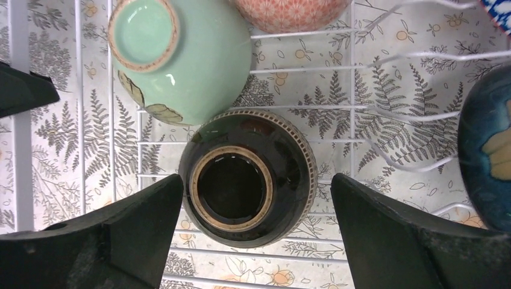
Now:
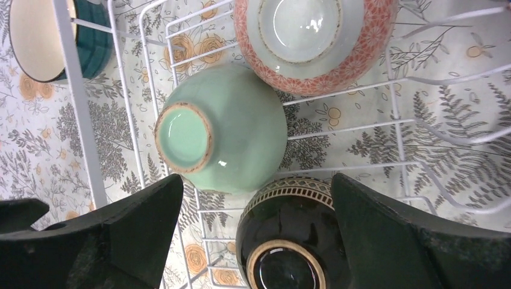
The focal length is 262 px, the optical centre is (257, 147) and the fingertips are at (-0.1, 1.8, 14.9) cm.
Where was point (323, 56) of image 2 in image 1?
out of view
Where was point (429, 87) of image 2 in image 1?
[365, 60]
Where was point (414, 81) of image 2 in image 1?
[353, 53]
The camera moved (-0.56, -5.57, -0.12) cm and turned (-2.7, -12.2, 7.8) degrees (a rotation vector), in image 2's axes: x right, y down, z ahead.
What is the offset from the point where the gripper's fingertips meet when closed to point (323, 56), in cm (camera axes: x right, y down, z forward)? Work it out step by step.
Same point in image 1: out of view, so can't triangulate
Estimated depth ≈ 15.3 cm
Right of the camera = (x - centre x) · depth / focal length = (323 - 257) · 15.3 / 262 = 3.9 cm
Down from the camera = (y - centre y) · depth / focal length = (56 - 147) · 15.3 / 262 = -5.3 cm
From the fingertips = (right, down, depth) - fingertips = (3.9, -5.3, 15.3) - (-0.1, 1.8, 14.9) = (4.0, -7.1, 0.4) cm
Between the fingers? no
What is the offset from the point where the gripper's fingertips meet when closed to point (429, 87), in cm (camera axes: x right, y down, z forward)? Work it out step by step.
Same point in image 1: (365, 60)
Lens distortion: small
Corrected for the turn = (365, 60) rotated by (2.7, 12.2, -7.8) degrees = (424, 15)
Shift in y = 15 - 87 = -72 px
Pixels from centre = 15 - 147 = -132 px
Depth = (focal length · move down - pixels from centre · move ahead) / shift = (262 · (-5.57) - (-132) · (-0.12)) / (-72) = (-1459.34 - 15.84) / (-72) = -1475.18 / (-72) = 20.5 cm
Right of the camera ≈ 13.6 cm
Down from the camera ≈ -4.8 cm
From the fingertips = (right, down, depth) - fingertips = (13.6, -4.8, 20.5) - (-0.1, 1.8, 14.9) = (13.7, -6.6, 5.6) cm
Between the fingers? no
